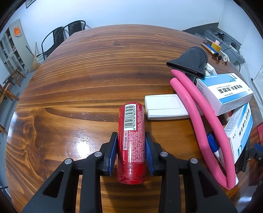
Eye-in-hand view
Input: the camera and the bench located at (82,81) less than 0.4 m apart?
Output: yes
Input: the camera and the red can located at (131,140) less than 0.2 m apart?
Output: yes
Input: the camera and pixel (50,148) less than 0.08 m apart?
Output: no
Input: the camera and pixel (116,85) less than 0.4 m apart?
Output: yes
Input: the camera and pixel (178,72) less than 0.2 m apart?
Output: yes
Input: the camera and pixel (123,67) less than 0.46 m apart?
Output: yes
